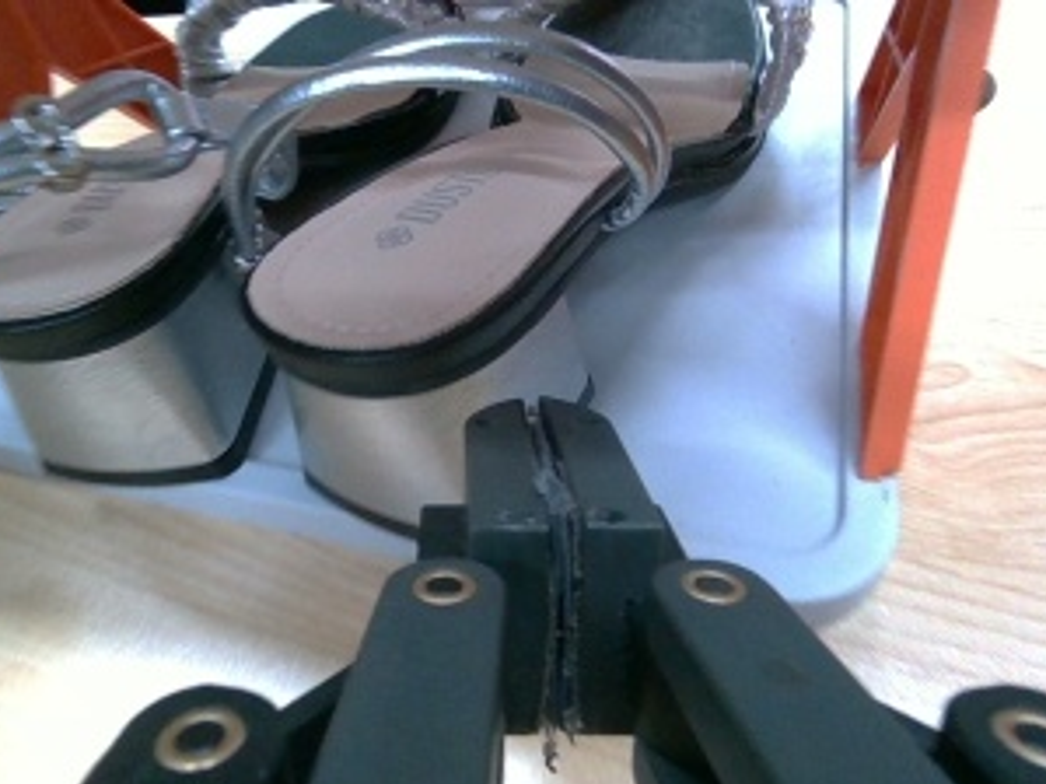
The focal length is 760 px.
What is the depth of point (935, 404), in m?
0.170
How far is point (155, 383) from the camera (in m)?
0.155
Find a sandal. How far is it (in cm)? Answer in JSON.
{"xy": [404, 292], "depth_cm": 12.5}
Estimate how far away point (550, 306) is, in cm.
13.4
